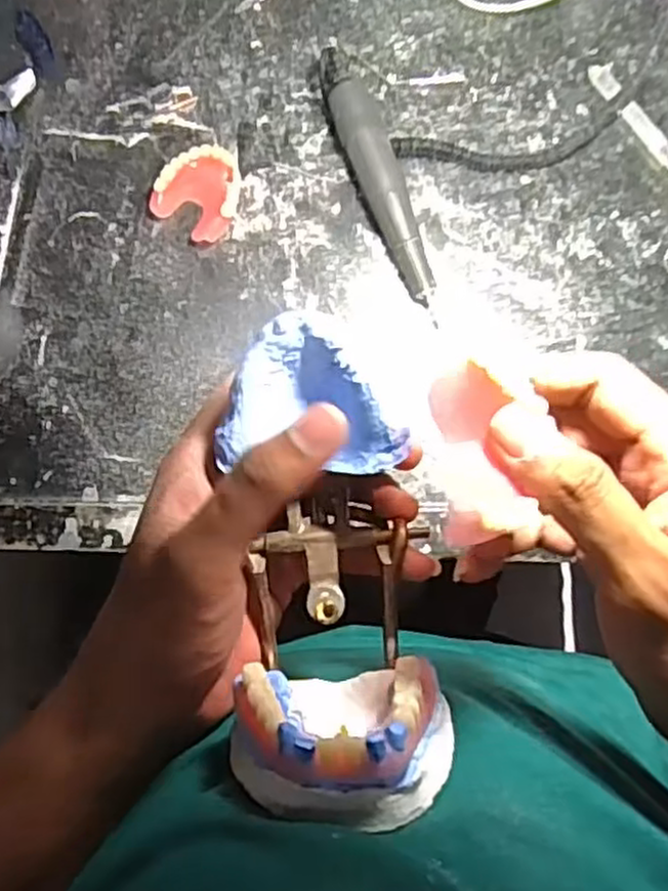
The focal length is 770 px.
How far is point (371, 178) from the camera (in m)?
0.484
